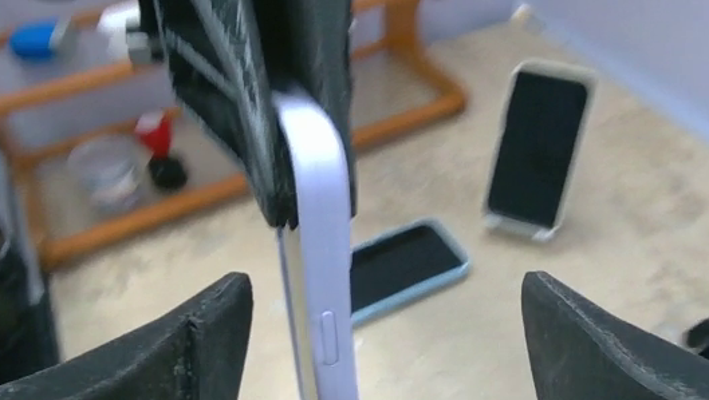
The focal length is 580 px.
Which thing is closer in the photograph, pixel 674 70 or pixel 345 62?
pixel 345 62

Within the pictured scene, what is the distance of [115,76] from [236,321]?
0.46 meters

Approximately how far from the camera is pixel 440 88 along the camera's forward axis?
73.4cm

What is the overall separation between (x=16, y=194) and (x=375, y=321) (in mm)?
427

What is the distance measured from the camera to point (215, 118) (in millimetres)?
187

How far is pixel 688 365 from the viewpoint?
0.08 metres

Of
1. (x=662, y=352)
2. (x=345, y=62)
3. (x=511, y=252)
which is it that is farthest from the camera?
(x=511, y=252)

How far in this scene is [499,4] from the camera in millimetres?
914

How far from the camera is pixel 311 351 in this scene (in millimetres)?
156

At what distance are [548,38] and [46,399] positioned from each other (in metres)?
0.89

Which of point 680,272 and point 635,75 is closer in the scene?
point 680,272

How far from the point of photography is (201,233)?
0.60 metres

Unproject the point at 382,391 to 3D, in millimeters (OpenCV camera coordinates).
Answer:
(23, 152, 456)

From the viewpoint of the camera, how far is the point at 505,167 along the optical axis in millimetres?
536

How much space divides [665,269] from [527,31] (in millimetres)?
474

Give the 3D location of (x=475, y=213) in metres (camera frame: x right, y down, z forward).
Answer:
(0.125, 0.014, 0.595)

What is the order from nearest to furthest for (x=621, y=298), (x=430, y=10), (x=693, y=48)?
(x=621, y=298) < (x=693, y=48) < (x=430, y=10)

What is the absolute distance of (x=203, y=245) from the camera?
587 millimetres

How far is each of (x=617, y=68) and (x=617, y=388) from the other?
787 millimetres

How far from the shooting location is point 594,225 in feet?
1.87

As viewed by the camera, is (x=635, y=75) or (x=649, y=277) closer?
(x=649, y=277)

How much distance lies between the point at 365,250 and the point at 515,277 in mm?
143

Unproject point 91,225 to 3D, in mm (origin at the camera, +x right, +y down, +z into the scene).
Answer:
(-260, 26, 595)
